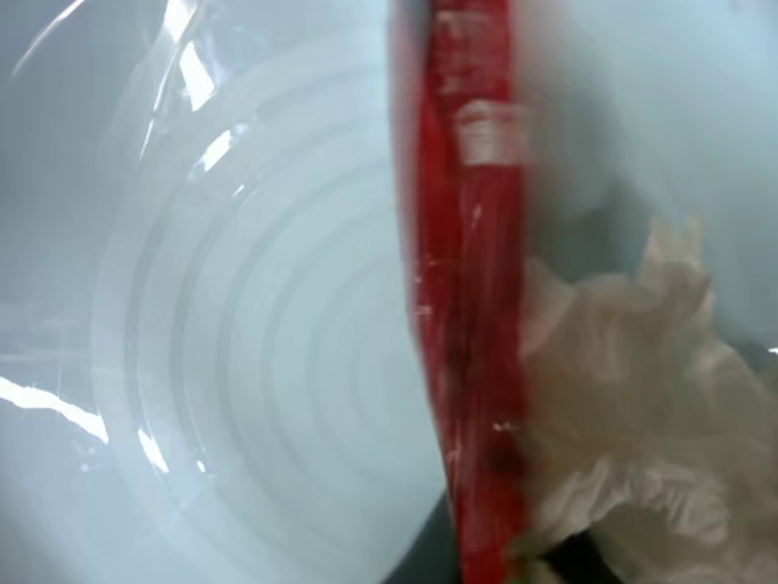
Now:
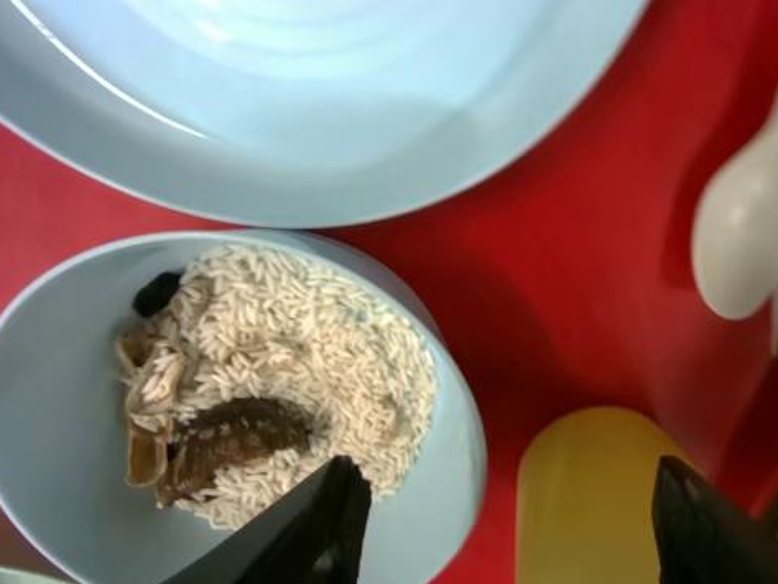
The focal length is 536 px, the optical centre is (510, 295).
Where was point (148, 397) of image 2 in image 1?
out of view
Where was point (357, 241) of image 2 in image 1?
out of view
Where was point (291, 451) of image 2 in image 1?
out of view
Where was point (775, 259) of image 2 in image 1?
out of view
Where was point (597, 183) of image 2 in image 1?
out of view
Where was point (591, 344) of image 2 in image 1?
out of view
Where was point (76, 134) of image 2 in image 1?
out of view
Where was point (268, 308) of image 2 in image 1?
out of view
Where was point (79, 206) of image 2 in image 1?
out of view
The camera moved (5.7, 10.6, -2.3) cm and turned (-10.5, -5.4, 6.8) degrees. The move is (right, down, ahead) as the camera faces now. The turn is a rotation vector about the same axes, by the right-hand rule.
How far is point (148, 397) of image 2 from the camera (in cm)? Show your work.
Match in image 1: out of view, so can't triangulate
Depth by eye: about 15.3 cm
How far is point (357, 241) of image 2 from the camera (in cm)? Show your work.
Match in image 1: out of view, so can't triangulate
Depth by eye: about 16.3 cm
